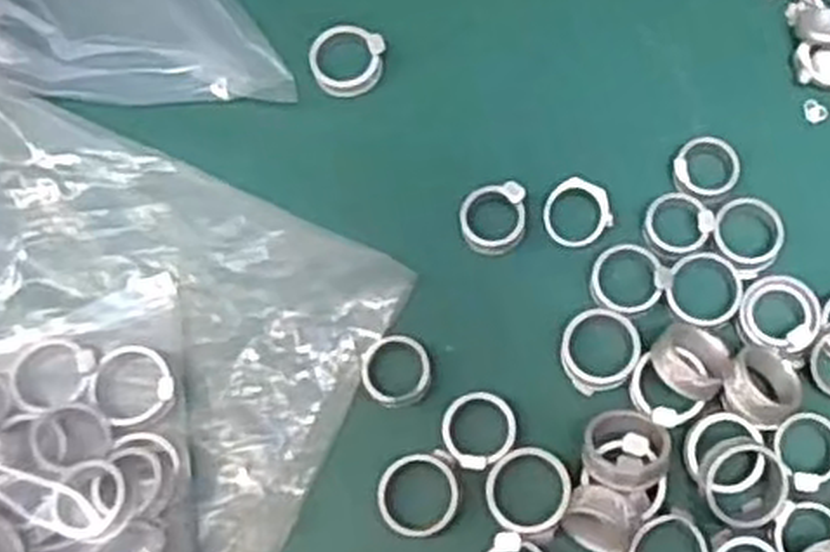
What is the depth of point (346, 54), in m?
0.38
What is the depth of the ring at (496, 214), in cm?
36.2
